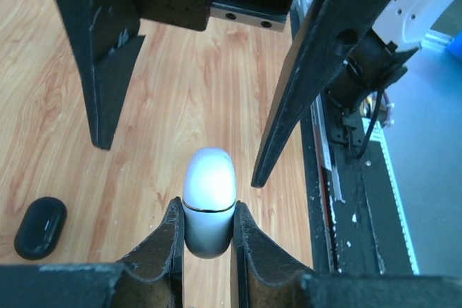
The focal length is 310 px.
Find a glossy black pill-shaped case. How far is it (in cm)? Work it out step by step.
Position in the image: (41, 228)
Opposite edges: (28, 259), (53, 197)
Size in pixels = sqrt((53 - 28)^2 + (259 - 197)^2) = 67 px
Physical size ≈ 6.5 cm
Depth = focal length * physical size / size in pixels = 310 * 6.5 / 67 = 30.1 cm
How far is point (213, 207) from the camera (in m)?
0.12
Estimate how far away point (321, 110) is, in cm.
52.6
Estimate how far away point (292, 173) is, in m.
0.45
